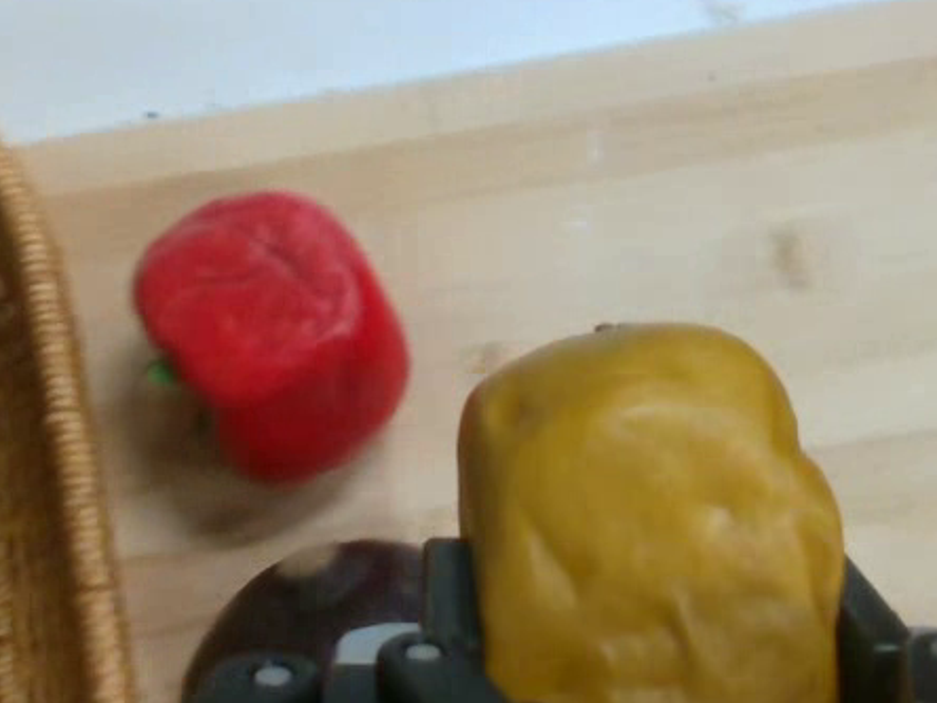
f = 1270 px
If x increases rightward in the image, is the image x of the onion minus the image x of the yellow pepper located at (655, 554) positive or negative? Negative.
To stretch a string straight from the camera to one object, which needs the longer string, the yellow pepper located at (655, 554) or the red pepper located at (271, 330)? The red pepper.
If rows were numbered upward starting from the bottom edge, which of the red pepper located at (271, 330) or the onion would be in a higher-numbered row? The red pepper.
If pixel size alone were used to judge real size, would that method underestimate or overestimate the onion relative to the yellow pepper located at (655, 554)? Underestimate.
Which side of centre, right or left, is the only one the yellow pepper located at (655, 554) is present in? Right.
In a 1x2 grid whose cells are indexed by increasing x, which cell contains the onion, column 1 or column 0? Column 0.
